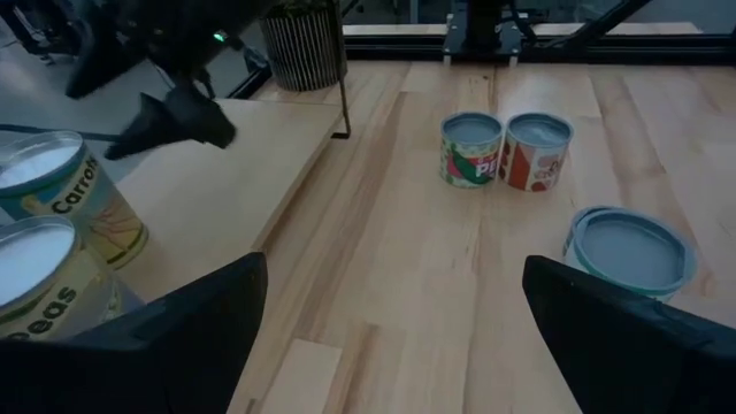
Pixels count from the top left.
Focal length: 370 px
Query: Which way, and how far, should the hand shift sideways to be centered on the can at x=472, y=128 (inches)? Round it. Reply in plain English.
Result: Measured left/right from the fingertips, the can at x=472, y=128 sits 4 inches to the right.
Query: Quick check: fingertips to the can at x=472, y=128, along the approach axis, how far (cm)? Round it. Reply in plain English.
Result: The can at x=472, y=128 lies ahead of the gripper tips, along the gripper axis, by 31 centimetres.
